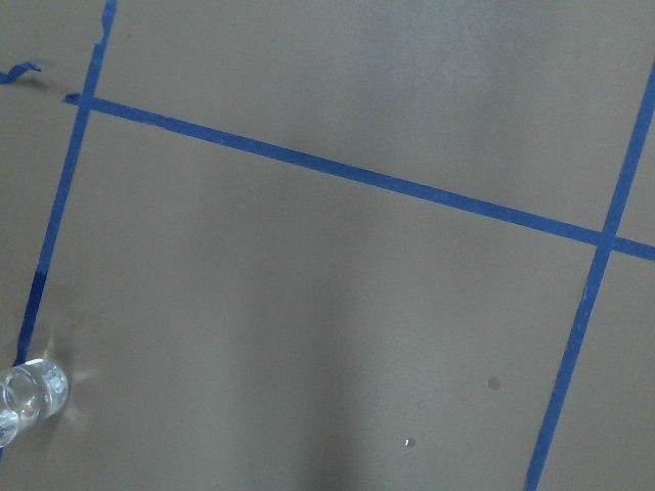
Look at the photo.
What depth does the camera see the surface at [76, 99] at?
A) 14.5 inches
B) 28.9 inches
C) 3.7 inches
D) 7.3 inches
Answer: A
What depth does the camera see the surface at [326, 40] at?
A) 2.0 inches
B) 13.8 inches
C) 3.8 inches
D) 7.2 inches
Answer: B
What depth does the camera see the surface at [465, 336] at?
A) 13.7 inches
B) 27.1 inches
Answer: A
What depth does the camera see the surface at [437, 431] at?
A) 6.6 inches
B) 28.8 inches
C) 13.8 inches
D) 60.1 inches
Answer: C
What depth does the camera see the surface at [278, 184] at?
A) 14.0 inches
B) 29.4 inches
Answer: A
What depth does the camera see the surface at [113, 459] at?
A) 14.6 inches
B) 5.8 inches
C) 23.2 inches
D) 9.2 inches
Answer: A
